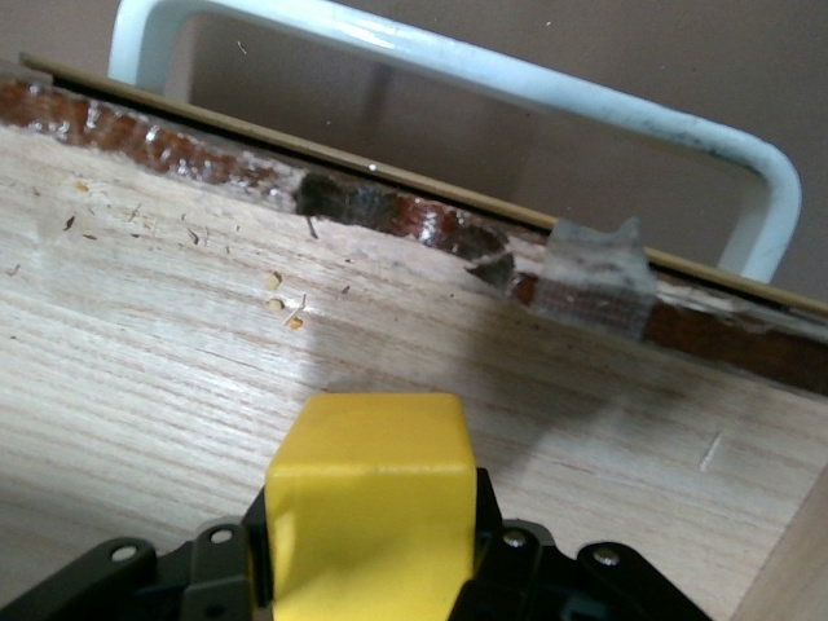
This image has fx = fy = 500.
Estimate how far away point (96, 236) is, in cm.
16.3
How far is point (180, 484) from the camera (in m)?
0.188
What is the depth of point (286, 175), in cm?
8.7
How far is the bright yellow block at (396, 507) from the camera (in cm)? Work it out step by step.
Real span ≈ 4.9 cm
Edges: (267, 507), (474, 507)
Apparent span = 474 − 267 = 207 px
Depth = focal length × real span ÷ apparent span = 500 × 4.9 ÷ 207 = 11.8 cm
